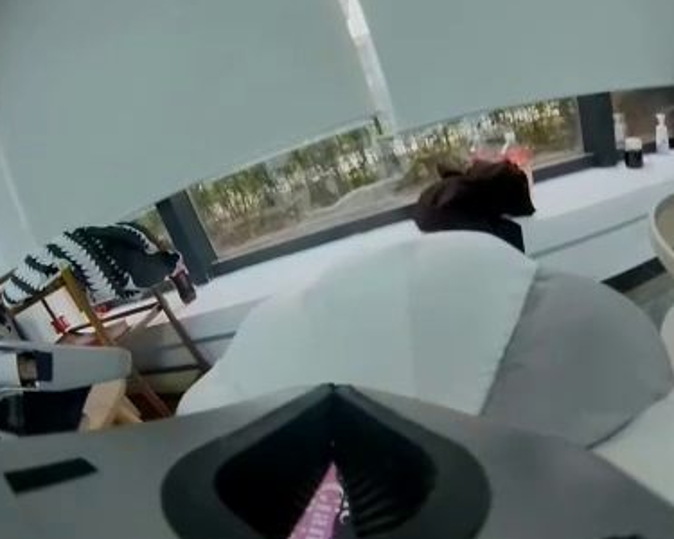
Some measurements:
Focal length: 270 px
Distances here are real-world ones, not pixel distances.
Going straight from the spot at <486, 378> to the spot at <482, 286> covers 15.6 centimetres.
The spot at <493, 412> is at a depth of 37.7 centimetres.
The spot at <399, 166> lies at roughly 92.3 centimetres from the camera.
Measured in 3D, the distance from the spot at <157, 378> to the spot at <493, 412> is 117.8 centimetres.
